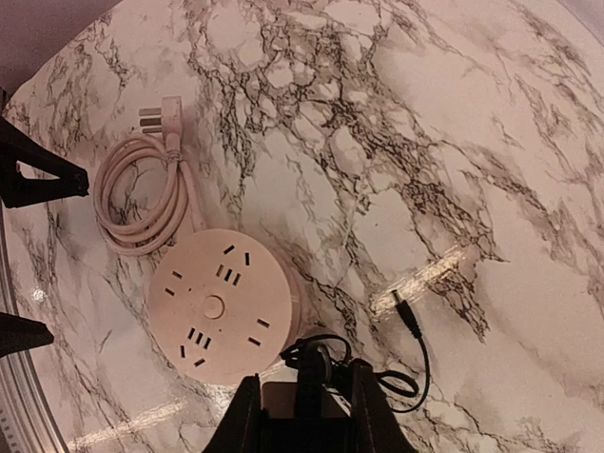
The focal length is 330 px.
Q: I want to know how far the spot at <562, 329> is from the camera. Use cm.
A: 18.0 cm, roughly.
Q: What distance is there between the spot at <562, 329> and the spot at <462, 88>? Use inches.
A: Roughly 8.0 in.
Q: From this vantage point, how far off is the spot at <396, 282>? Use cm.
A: Its depth is about 20.9 cm.
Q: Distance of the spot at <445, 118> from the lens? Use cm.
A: Depth: 22.7 cm.
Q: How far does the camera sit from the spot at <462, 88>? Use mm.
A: Depth: 230 mm.
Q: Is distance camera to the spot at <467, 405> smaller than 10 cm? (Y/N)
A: N.
